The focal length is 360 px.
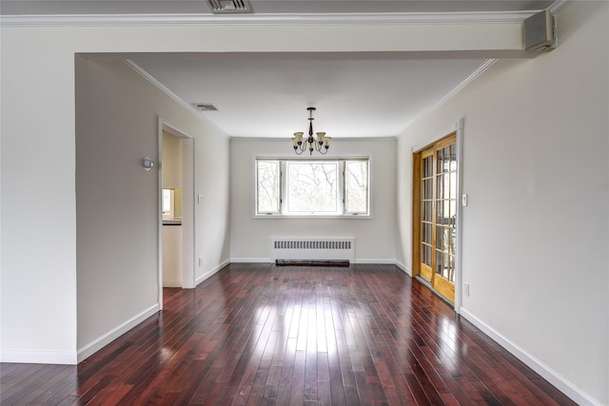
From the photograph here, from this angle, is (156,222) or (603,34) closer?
(603,34)

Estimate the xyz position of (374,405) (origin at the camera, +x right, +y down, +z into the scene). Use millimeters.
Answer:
(413, 1198, 2127)

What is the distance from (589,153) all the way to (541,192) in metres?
0.48

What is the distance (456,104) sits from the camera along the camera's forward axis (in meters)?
4.07

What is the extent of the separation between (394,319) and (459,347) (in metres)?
0.78

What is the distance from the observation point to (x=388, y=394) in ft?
7.40

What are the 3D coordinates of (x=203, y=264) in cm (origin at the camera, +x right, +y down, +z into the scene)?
(-153, 94, 544)

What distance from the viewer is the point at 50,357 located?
8.73 ft

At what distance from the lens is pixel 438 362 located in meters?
2.71

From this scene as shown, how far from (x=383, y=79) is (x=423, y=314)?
8.29 ft

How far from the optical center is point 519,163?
2.85m

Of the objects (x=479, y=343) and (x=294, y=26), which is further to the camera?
(x=479, y=343)

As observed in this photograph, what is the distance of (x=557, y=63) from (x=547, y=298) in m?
1.58

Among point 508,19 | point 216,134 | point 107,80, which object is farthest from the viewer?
point 216,134

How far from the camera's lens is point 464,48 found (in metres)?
2.55

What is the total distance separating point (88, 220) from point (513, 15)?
3437 millimetres

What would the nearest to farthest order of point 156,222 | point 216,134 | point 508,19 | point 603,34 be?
point 603,34
point 508,19
point 156,222
point 216,134

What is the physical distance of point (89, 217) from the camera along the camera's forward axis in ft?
9.15

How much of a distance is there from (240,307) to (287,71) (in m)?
2.60

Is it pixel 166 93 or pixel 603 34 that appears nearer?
pixel 603 34

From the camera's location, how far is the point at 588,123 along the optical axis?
2123 mm

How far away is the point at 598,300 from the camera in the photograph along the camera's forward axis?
6.70 ft

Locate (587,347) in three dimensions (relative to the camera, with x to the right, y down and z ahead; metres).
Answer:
(1.66, 0.85, 2.11)
